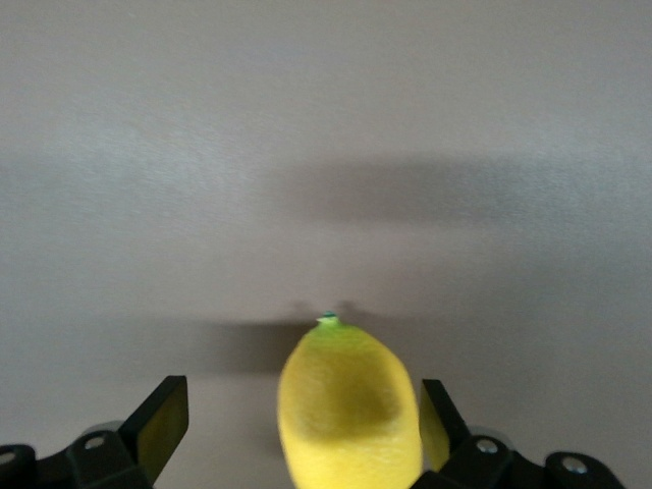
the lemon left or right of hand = right
